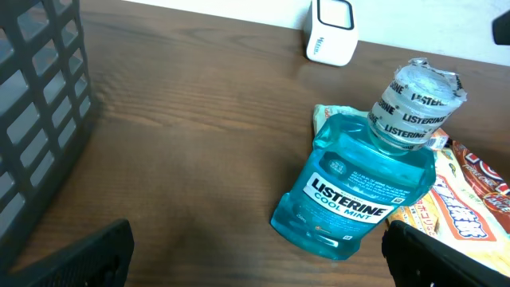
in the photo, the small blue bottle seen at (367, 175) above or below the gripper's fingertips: Above
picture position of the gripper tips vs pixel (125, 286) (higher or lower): Higher
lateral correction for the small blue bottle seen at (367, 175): Right
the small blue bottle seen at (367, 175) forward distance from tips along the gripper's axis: 5.9 centimeters
